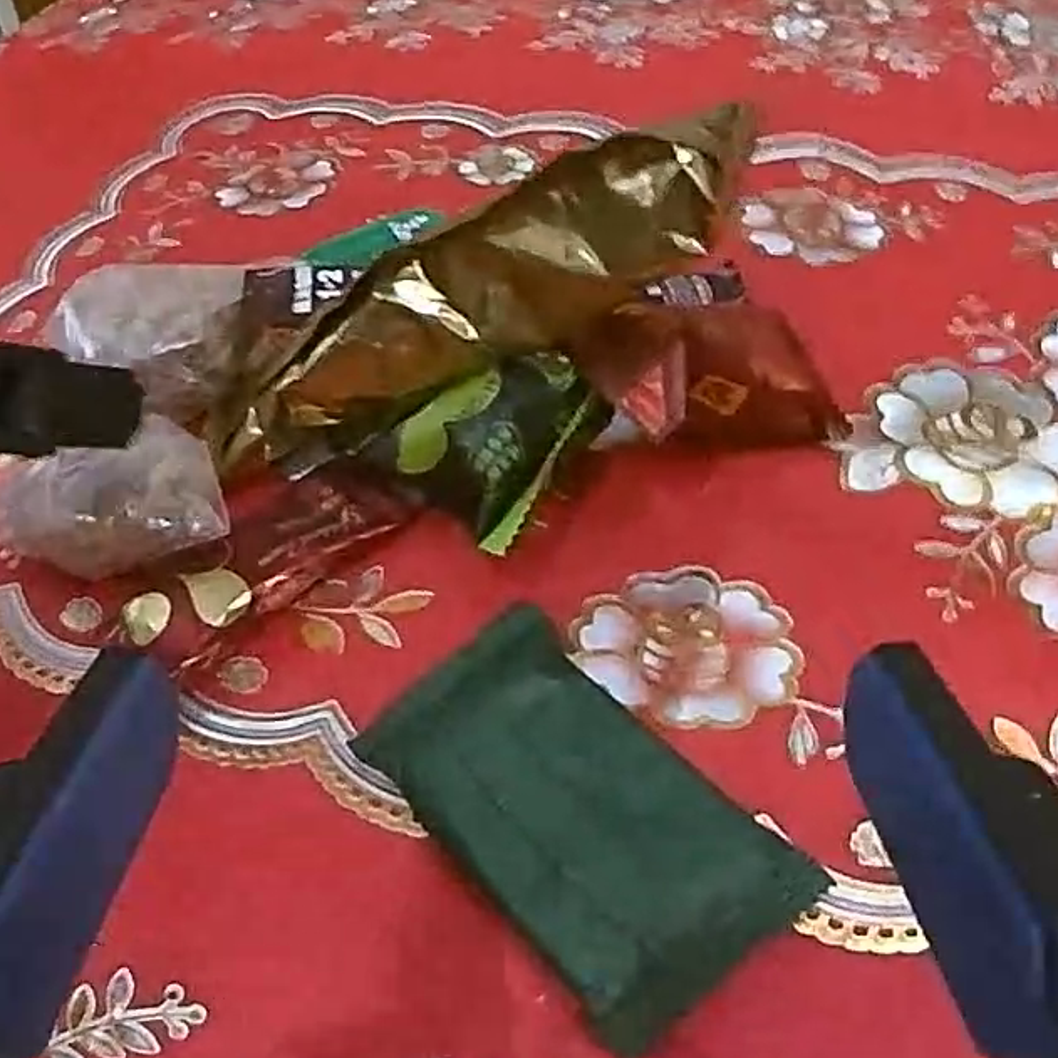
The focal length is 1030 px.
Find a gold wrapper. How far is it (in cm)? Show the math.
Location: (517, 277)
Edges: (451, 224), (522, 354)
Apparent span = √((522 − 451)² + (354 − 224)²) = 148 px
True span ≈ 3.4 cm
Depth = focal length × true span ÷ apparent span = 1030 × 3.4 ÷ 148 = 23.7 cm
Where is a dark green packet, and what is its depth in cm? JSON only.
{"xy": [609, 852], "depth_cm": 18.4}
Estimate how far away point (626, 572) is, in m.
0.24
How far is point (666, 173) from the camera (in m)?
0.20
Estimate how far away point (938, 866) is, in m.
0.09
